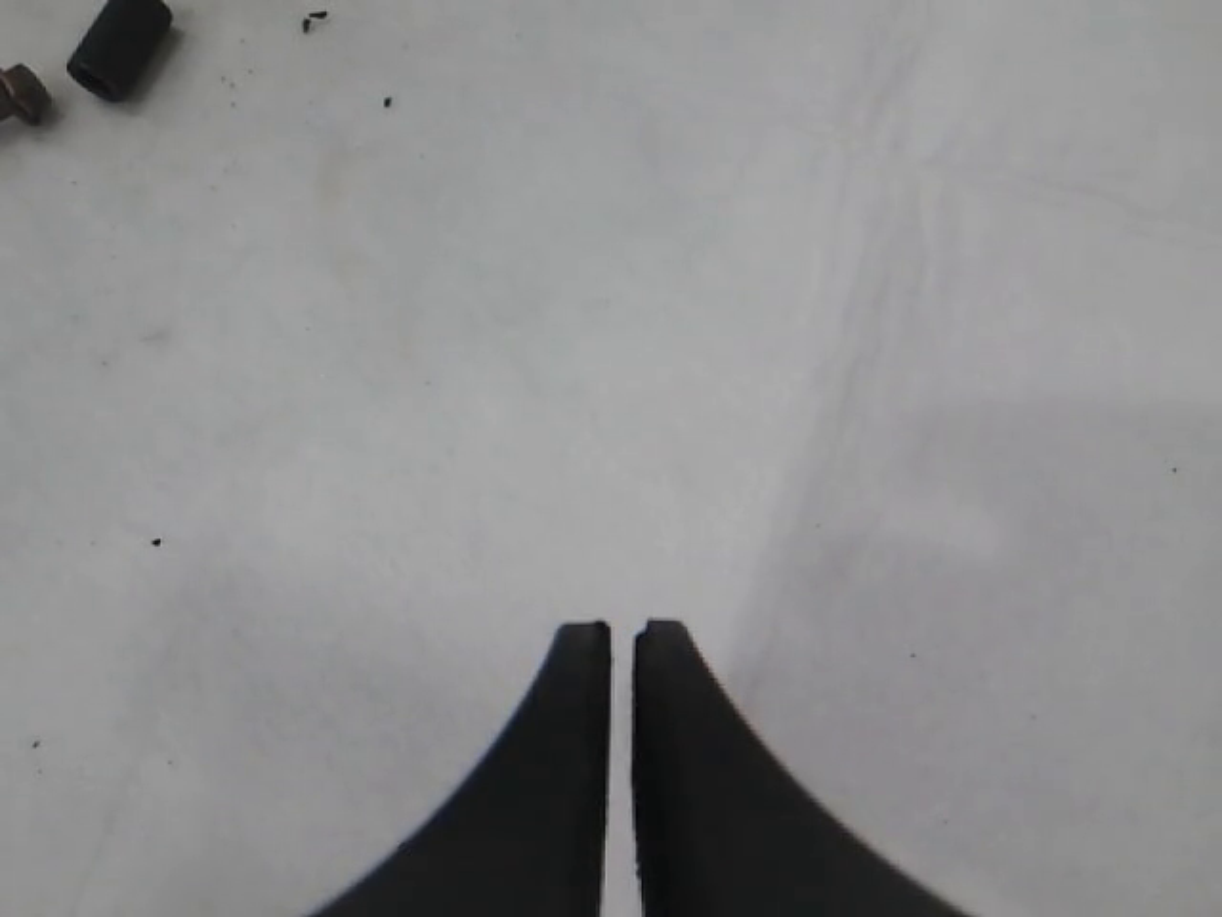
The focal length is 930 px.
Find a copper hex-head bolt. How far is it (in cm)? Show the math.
Position in the image: (23, 94)
Edge pixels: (25, 67), (25, 123)
Size in pixels = 123 - 67 = 56 px
True size ≈ 1.7 cm
Distance from the camera = focal length * true size / size in pixels = 930 * 1.7 / 56 = 28.2 cm
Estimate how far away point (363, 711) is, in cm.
23.9
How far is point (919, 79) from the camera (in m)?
0.298
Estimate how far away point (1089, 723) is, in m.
0.237
